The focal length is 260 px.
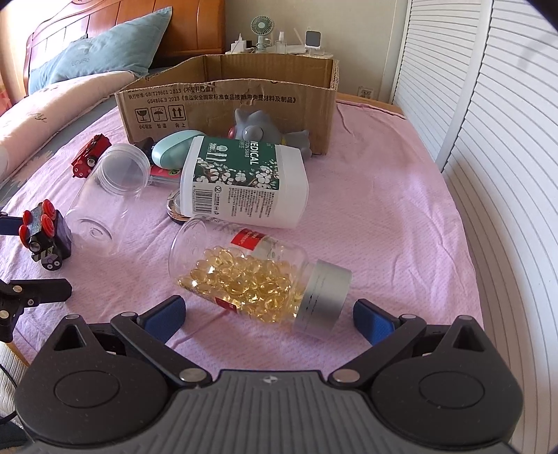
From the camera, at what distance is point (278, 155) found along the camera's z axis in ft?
0.60

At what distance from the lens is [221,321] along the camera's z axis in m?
0.14

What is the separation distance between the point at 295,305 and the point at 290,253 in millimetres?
26

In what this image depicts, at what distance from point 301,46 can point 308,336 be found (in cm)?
125.8

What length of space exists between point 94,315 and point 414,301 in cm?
21.4

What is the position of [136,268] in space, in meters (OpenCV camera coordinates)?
(-0.097, 0.020, 0.167)

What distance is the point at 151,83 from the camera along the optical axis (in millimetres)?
285

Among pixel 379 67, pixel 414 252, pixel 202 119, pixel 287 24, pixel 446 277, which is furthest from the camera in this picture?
pixel 379 67

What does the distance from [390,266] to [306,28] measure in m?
1.29

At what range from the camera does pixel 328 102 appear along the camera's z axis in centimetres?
21.0

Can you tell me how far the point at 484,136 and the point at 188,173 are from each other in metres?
0.54

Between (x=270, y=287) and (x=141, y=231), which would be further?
(x=141, y=231)

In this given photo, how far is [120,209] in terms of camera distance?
20.1 centimetres

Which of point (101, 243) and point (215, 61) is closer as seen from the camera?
point (101, 243)

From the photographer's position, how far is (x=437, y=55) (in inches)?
21.85

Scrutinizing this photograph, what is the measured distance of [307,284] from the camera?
117 mm

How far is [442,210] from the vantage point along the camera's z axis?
20.9cm

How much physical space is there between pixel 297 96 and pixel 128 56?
103.0cm

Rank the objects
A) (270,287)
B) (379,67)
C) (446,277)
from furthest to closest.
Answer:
(379,67) → (446,277) → (270,287)

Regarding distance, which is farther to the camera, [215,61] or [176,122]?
[215,61]

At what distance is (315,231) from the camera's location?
0.637 ft

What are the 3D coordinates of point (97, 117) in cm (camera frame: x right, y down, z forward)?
(-52.8, -37.1, 59.0)

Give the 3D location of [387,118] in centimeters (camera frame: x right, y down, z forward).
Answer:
(18.6, -19.4, 35.6)
